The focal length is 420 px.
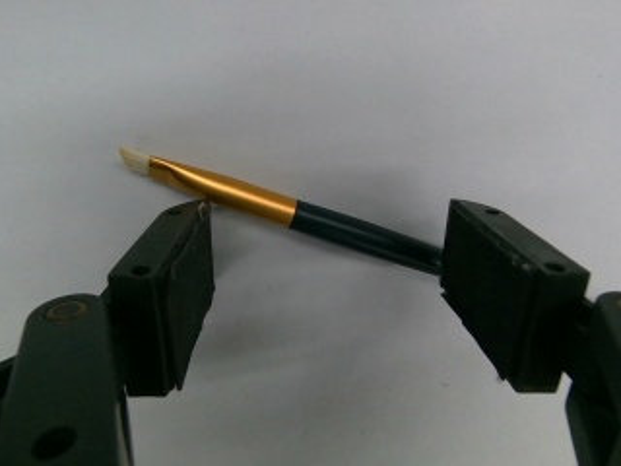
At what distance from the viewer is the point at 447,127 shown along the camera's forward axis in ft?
0.360

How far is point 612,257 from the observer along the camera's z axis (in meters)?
0.126

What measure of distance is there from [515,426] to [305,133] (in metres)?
0.111

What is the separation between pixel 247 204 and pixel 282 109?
24 mm

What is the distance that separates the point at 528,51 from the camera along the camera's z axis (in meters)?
0.110

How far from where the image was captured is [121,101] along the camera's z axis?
0.095 metres

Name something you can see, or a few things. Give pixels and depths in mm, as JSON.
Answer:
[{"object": "thin brush", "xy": [280, 206], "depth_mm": 104}]

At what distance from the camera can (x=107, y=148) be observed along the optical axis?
96 mm

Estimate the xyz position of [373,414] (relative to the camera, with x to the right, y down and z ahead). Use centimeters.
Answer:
(1.8, 5.3, 12.3)

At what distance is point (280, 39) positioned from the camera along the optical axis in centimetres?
9.8

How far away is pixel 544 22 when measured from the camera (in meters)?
0.109

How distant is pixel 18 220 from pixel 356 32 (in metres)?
0.091

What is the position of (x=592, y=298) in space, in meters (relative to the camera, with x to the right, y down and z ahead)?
(0.085, 0.020, 0.128)

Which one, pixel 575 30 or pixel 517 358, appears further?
pixel 575 30

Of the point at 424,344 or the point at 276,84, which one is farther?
the point at 424,344

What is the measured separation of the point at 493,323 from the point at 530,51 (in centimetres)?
7.4

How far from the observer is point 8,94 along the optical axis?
9.1 cm

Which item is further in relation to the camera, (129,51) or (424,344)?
(424,344)
